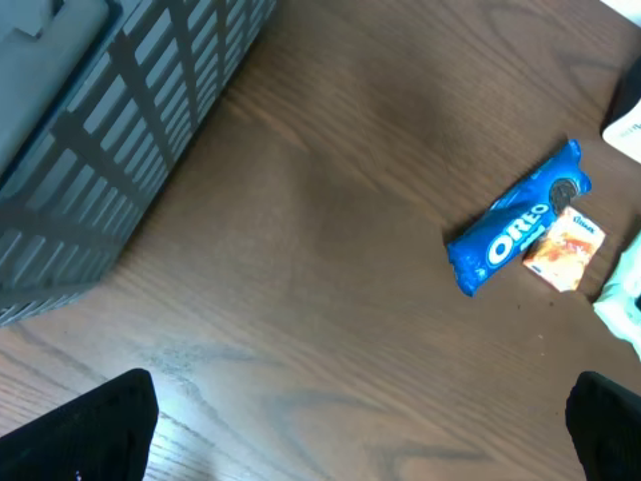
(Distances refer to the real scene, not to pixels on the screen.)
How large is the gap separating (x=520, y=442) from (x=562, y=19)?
1.533ft

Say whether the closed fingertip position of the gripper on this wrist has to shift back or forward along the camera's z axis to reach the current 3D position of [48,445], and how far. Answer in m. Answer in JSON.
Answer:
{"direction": "back", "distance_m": 0.023}

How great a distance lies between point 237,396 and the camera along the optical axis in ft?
1.23

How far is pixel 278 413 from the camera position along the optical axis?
0.38 m

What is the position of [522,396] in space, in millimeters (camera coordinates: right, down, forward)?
(201, 154, 411)

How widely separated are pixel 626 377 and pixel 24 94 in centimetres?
54.3

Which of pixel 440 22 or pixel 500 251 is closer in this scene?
pixel 500 251

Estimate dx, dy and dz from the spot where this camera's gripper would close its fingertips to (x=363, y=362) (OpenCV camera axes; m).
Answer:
(0.032, 0.077, 0.298)

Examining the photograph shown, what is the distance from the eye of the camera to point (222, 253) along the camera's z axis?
1.273 ft

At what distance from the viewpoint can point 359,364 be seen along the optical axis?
0.39 meters

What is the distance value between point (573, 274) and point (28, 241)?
0.43 meters

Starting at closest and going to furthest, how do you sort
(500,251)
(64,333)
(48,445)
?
(48,445)
(64,333)
(500,251)

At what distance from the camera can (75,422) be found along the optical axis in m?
0.08

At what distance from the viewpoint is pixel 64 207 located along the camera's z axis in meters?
0.21

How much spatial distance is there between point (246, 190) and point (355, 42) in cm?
18.8

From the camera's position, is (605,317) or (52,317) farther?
(605,317)

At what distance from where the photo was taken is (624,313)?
415 millimetres

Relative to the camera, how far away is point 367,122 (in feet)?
1.39

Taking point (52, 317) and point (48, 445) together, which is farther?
point (52, 317)

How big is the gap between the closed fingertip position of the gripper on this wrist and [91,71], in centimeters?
14.6

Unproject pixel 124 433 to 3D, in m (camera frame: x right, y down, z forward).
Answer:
(-0.040, 0.040, 0.093)

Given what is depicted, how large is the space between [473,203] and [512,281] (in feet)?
0.29

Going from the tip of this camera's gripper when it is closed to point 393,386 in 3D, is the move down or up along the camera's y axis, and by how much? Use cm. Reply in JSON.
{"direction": "down", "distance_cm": 10.1}

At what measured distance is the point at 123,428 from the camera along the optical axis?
9.2 cm

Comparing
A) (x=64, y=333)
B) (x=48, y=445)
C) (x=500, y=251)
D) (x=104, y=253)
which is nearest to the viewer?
(x=48, y=445)

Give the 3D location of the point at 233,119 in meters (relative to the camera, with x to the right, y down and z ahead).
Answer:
(-0.079, -0.110, 0.405)

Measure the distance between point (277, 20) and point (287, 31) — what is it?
1.4cm
